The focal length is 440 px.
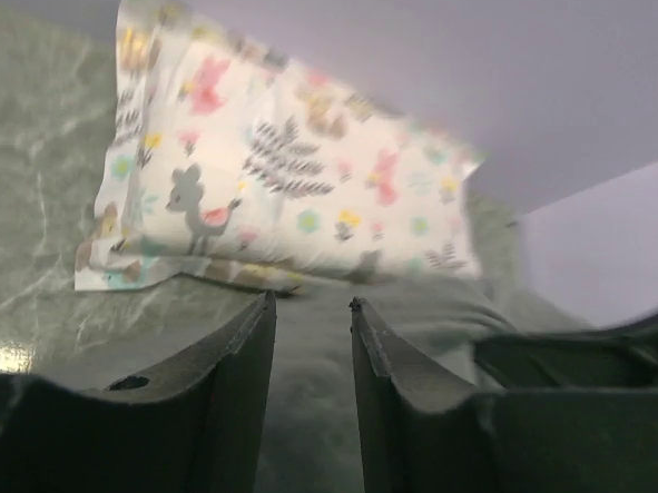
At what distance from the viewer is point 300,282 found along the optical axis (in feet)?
1.68

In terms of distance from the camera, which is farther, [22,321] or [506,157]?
[506,157]

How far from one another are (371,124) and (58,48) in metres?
0.36

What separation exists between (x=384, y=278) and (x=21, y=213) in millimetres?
391

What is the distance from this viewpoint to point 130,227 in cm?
41.0

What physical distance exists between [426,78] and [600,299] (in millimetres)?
507

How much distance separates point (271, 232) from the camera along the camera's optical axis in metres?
0.46

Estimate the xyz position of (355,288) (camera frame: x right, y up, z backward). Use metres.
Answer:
(0.033, -0.053, -0.543)

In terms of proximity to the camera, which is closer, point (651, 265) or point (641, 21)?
point (641, 21)

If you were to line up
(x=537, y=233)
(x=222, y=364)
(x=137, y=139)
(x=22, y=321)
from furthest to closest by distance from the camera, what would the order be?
(x=537, y=233) → (x=137, y=139) → (x=22, y=321) → (x=222, y=364)

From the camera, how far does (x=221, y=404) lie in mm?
82

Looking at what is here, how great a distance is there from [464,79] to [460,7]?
4.38 inches

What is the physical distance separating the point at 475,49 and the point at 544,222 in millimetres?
477

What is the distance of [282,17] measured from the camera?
0.49 meters

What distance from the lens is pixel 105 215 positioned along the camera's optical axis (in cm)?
43.6

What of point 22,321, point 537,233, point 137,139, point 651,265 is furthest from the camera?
point 537,233

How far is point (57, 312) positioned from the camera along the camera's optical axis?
400 mm

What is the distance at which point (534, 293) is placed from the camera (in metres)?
0.86

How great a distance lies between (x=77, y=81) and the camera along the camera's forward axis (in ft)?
1.55

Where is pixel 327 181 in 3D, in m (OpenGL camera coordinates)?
(-0.001, 0.073, -0.499)

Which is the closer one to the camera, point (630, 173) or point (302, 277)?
point (302, 277)

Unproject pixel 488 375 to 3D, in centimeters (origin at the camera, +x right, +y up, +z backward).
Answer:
(9.5, -7.7, -25.8)

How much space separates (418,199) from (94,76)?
0.41 m
